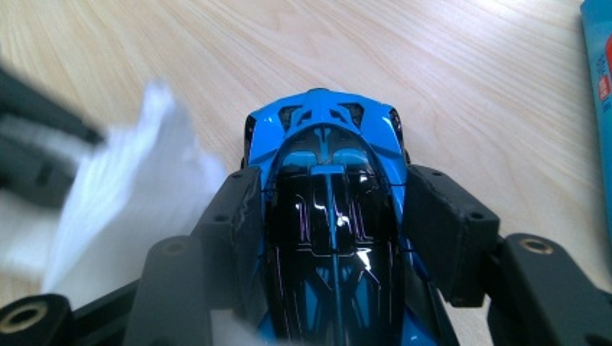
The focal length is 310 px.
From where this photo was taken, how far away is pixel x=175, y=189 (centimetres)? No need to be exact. 13 centimetres
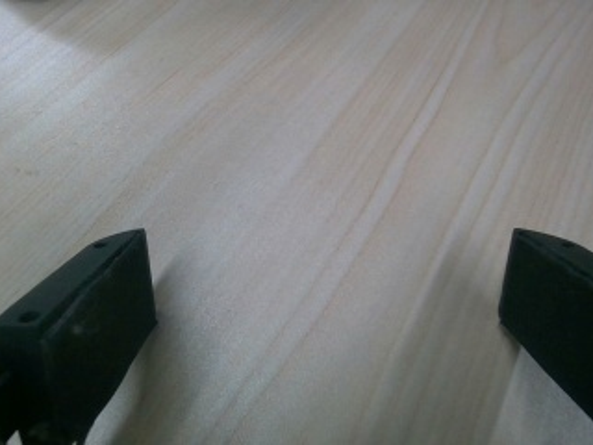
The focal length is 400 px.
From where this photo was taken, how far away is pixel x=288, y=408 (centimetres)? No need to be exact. 9 centimetres
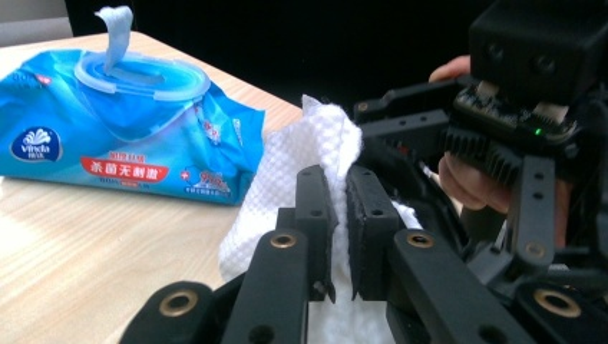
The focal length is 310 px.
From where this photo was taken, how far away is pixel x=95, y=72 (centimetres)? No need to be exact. 24 centimetres
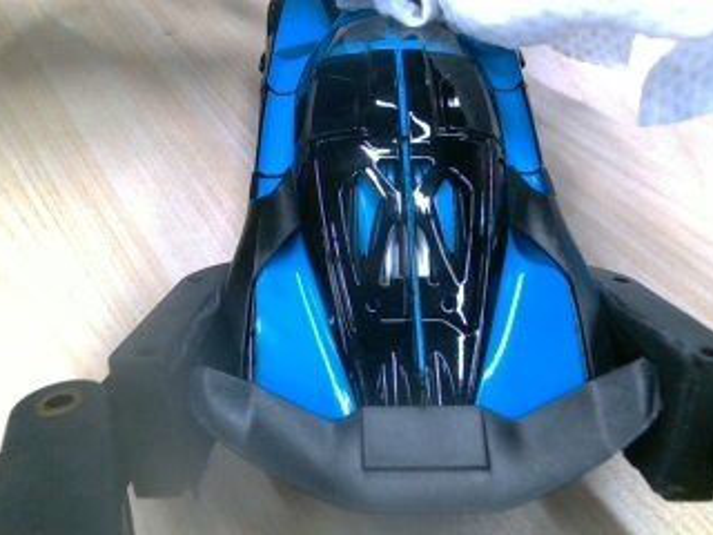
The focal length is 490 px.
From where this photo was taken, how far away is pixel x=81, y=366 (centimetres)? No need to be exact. 11 centimetres
